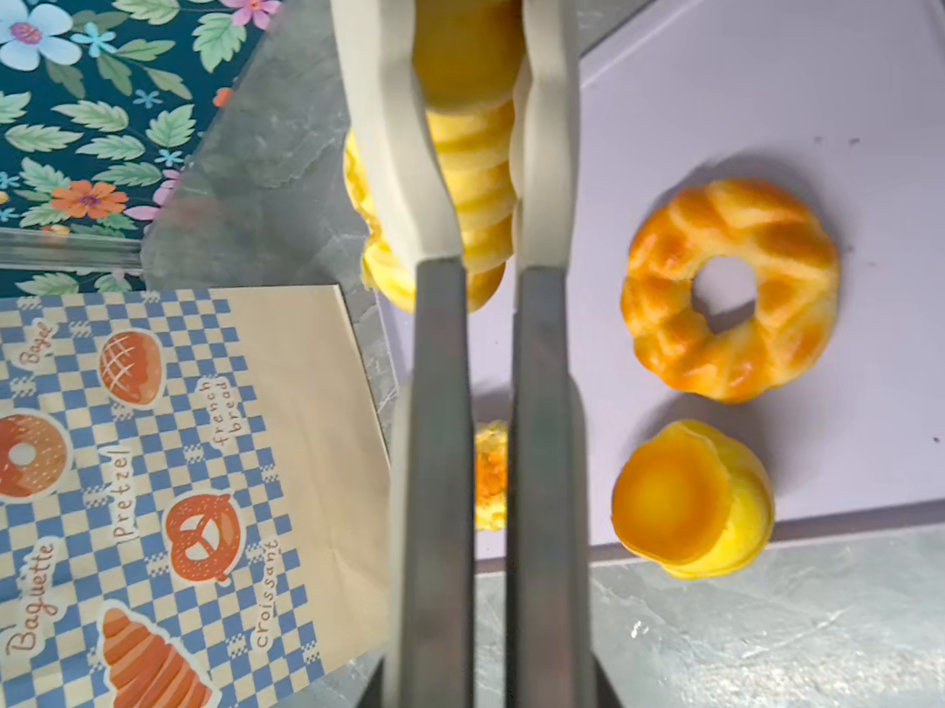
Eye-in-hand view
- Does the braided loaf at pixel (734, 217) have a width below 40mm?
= no
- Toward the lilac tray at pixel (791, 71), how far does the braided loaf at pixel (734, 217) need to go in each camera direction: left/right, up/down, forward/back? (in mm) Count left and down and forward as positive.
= [-29, -66, 4]
